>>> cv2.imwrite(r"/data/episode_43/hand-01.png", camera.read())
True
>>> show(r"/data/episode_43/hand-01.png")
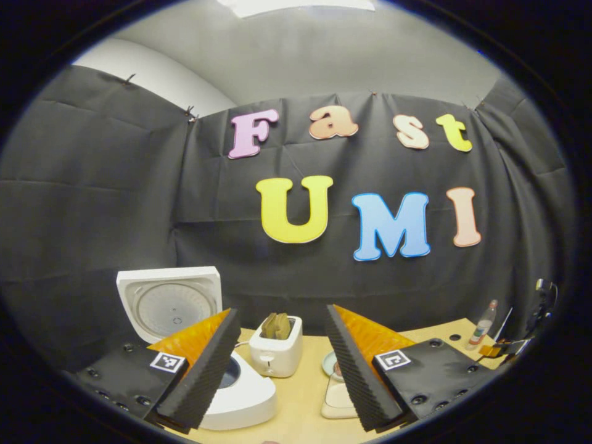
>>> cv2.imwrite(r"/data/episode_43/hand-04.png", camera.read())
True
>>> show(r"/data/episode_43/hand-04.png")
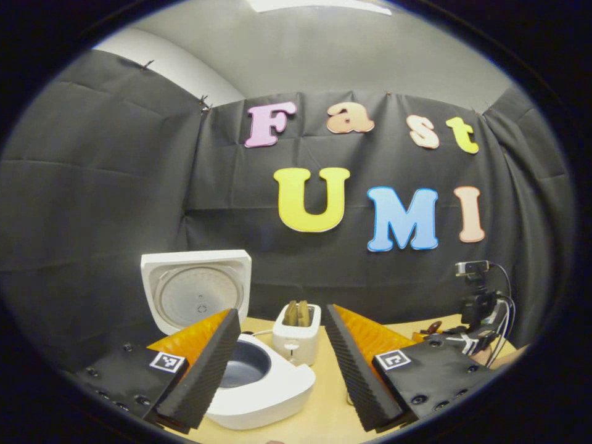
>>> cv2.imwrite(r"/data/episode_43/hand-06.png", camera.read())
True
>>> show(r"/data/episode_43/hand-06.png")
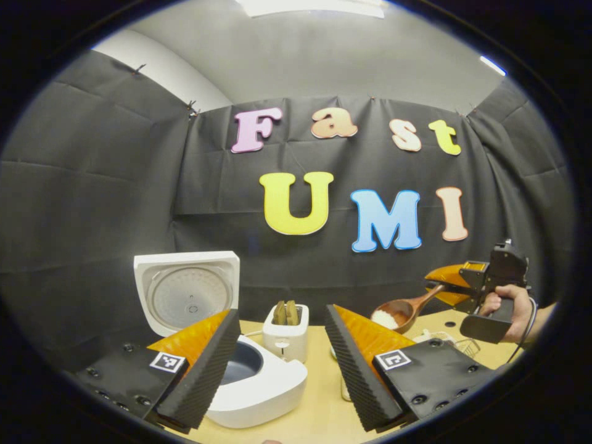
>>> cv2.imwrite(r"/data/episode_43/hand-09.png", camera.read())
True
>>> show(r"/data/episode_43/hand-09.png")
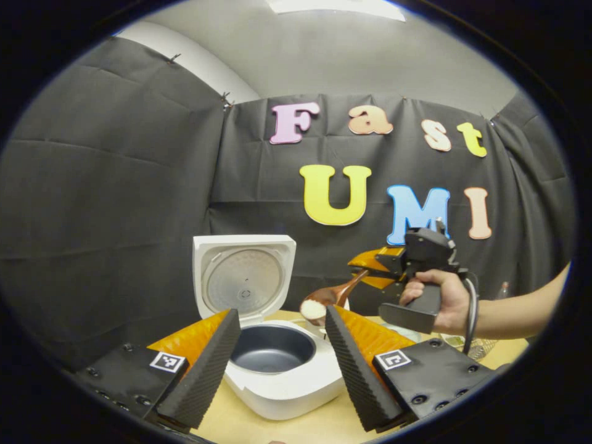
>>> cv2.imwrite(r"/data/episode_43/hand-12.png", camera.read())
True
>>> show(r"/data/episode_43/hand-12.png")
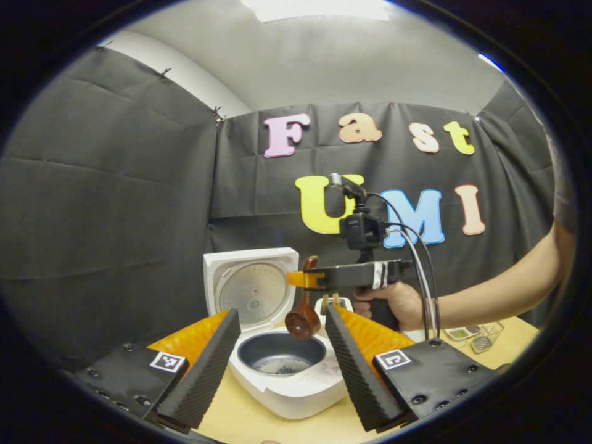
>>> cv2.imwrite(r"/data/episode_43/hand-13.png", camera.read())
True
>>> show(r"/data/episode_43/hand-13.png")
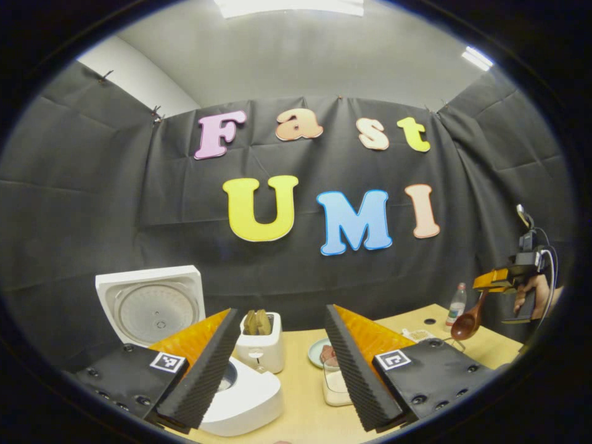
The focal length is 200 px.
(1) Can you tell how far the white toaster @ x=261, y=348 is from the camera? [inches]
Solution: 17.9 inches
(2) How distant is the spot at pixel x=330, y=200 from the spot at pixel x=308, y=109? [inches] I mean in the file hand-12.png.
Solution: 28.7 inches
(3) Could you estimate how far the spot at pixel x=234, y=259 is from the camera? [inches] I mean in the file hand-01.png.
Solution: 35.7 inches
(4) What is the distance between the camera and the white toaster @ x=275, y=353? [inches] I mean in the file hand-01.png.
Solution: 17.4 inches
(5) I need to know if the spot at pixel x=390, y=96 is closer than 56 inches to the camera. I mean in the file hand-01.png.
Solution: yes
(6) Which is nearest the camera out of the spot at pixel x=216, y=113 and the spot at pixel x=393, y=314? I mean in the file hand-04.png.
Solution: the spot at pixel x=393, y=314
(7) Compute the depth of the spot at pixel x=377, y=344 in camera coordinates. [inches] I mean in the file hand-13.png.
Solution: 3.4 inches
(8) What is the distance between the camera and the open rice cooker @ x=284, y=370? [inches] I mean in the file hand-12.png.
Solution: 17.1 inches
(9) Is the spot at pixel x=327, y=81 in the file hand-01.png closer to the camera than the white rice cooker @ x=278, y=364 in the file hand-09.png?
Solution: no
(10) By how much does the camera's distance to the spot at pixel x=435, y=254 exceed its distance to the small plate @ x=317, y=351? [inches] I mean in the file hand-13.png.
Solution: 10.9 inches
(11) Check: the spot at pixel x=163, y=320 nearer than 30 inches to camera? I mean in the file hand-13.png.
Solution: yes
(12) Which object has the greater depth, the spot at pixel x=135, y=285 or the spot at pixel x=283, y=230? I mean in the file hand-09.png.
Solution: the spot at pixel x=283, y=230
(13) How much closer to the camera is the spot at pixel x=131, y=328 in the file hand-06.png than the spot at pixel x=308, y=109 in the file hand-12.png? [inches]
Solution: 21.5 inches
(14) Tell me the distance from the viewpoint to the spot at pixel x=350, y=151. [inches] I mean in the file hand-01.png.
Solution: 33.8 inches
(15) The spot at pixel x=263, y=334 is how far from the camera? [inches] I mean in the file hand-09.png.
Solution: 19.6 inches
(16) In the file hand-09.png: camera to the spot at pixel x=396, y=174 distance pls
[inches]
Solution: 34.7 inches
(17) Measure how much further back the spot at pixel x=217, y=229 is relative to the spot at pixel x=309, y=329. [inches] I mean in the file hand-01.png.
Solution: 4.8 inches
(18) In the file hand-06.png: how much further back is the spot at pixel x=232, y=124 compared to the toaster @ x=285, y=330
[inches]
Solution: 20.7 inches
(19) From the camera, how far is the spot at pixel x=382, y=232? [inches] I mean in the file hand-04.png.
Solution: 32.1 inches
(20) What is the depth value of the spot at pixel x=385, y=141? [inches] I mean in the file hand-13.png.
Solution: 36.3 inches
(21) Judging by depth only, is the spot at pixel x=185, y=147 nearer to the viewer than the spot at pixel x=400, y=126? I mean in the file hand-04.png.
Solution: no
